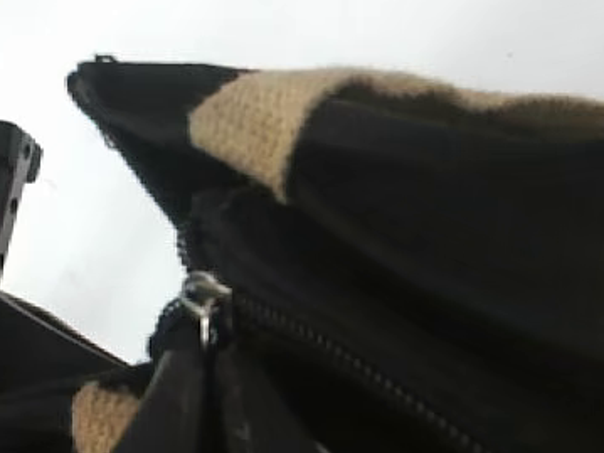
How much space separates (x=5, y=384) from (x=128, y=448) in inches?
4.84

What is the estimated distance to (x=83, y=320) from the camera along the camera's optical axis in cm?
42.5

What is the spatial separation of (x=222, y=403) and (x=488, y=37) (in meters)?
0.249

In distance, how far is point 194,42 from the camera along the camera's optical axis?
42.9cm

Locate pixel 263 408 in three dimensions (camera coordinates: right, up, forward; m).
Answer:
(-0.005, -0.022, 0.098)

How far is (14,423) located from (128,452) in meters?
0.109

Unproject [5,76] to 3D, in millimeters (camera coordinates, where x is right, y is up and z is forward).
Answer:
(-201, 102, 548)

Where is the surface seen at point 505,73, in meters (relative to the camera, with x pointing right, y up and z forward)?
(0.073, 0.055, 0.311)

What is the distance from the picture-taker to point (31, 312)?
8.46 inches

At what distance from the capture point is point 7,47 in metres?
0.558

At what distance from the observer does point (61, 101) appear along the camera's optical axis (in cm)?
49.9

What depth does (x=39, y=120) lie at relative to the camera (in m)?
0.508

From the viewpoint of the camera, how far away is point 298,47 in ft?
1.246

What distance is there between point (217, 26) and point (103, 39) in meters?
0.099

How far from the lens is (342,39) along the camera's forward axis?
36.5 centimetres

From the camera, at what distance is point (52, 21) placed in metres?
0.530
